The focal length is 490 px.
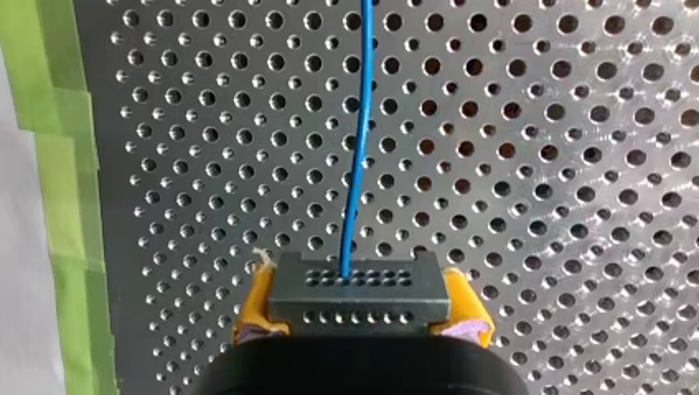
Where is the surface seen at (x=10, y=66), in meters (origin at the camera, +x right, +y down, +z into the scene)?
(-0.198, -0.084, 0.288)

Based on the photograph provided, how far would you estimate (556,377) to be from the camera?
0.288m

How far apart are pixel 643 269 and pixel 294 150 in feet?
0.638

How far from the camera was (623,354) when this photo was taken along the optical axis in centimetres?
27.6

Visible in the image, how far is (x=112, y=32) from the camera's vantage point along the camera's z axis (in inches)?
10.65

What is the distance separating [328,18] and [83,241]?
0.689 ft

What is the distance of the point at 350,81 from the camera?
25.5 centimetres

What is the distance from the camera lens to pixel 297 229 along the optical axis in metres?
0.289

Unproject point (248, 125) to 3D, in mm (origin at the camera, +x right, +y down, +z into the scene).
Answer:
(-57, -47, 273)

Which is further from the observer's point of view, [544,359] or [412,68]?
[544,359]

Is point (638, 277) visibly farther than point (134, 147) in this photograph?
No

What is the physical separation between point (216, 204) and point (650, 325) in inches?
9.90

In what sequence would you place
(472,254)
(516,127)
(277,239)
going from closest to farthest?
1. (516,127)
2. (472,254)
3. (277,239)

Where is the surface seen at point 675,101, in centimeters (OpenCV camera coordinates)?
(15.1, -5.1, 23.2)

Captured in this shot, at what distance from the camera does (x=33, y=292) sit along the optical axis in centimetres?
34.4

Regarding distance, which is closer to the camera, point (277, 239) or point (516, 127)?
point (516, 127)

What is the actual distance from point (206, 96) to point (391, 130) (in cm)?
10.4

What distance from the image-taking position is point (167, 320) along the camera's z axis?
1.073 ft

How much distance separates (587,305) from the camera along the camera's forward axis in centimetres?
27.1

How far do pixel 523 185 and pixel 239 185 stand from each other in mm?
156

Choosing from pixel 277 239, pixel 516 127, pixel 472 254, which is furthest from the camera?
pixel 277 239

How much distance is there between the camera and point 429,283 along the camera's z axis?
0.365 ft

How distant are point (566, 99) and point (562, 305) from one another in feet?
0.369
